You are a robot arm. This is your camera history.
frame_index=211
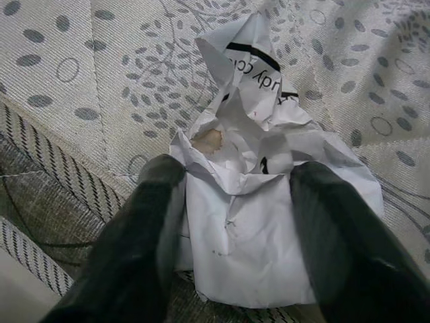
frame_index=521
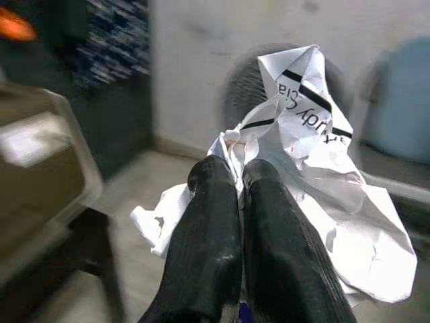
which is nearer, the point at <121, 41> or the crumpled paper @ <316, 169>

The crumpled paper @ <316, 169>

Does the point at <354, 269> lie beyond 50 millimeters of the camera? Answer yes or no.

Yes

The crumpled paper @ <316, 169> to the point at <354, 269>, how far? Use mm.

38 millimeters

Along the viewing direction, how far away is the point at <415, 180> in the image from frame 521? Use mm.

875 millimeters

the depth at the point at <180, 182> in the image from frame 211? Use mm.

94 millimeters

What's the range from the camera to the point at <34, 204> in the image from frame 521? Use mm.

428 millimeters

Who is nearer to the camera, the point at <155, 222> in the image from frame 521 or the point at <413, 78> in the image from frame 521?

The point at <155, 222> in the image from frame 521

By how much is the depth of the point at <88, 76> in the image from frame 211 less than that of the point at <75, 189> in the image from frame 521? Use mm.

400 millimeters

